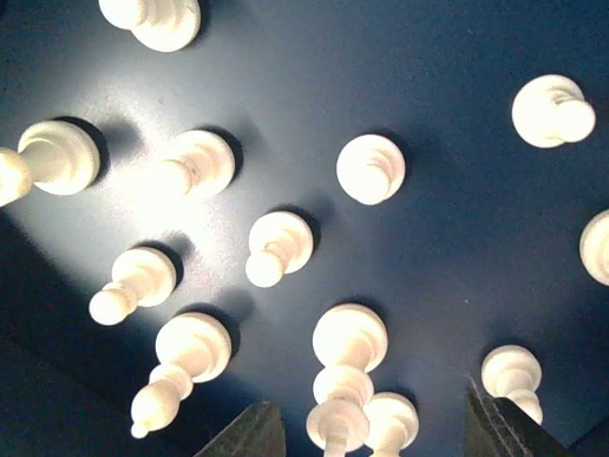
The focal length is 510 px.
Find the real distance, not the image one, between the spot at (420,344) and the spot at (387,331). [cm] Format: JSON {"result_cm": 1.0}
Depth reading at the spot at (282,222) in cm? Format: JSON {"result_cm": 12.5}
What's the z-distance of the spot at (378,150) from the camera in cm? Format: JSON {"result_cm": 11.5}
